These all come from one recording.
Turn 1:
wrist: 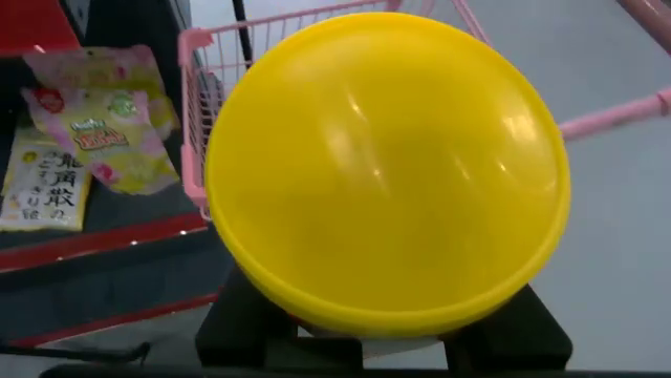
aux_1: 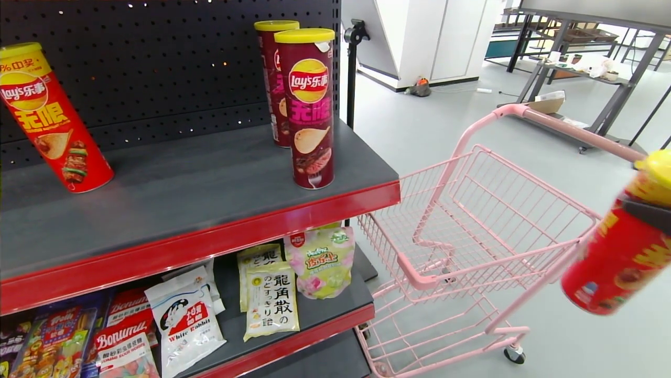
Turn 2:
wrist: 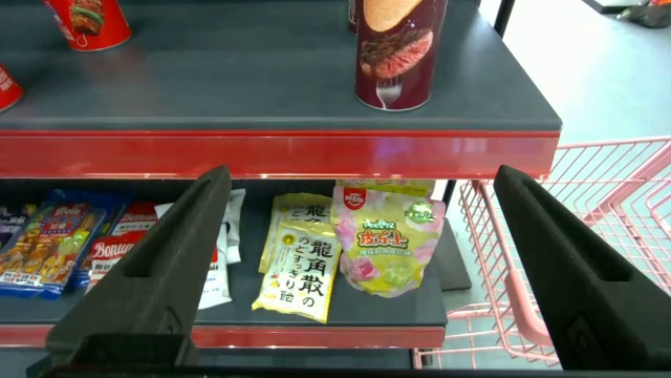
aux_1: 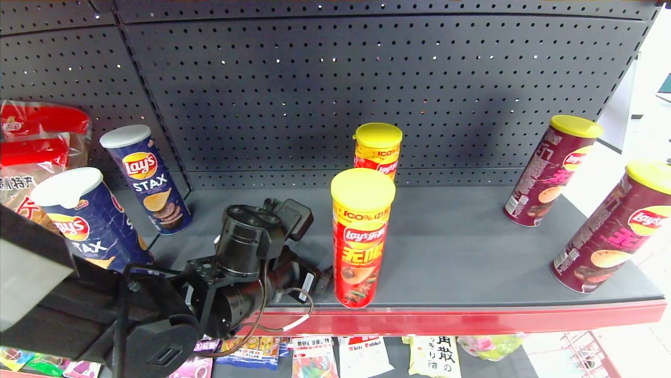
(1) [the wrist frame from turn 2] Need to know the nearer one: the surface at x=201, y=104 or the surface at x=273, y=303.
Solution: The surface at x=201, y=104.
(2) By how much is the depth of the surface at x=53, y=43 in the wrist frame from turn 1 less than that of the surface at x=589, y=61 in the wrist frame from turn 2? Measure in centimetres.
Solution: 209.7 centimetres.
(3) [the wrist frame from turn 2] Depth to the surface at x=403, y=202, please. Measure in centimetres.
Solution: 51.3 centimetres.
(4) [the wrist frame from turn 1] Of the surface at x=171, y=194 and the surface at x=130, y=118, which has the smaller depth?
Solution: The surface at x=130, y=118.
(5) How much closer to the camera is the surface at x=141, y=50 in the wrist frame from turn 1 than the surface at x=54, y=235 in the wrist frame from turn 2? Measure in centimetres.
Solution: 13.2 centimetres.
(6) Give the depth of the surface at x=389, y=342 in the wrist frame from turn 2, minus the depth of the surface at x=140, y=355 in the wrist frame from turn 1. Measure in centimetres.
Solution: -34.3 centimetres.
